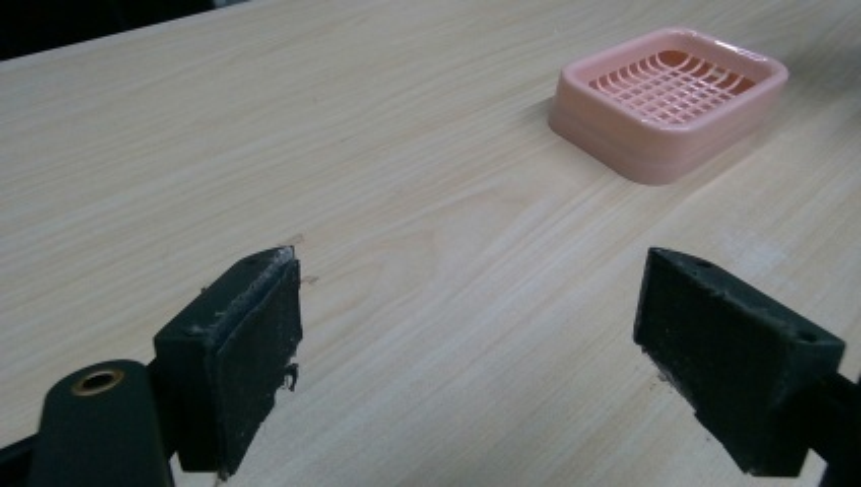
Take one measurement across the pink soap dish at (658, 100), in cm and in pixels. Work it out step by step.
Actual span ≈ 11.4 cm
Edge pixels: (562, 70), (744, 134)
Apparent span = √((744 − 562)² + (134 − 70)²) = 193 px
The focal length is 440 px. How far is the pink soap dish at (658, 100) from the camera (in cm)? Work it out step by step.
Depth = focal length × actual span ÷ apparent span = 440 × 11.4 ÷ 193 = 26.0 cm
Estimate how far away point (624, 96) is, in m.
0.267
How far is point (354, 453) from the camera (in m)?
0.149
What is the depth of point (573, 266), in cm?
20.2
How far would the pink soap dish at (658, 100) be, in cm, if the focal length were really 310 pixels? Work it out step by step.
Depth = focal length × actual span ÷ apparent span = 310 × 11.4 ÷ 193 = 18.3 cm
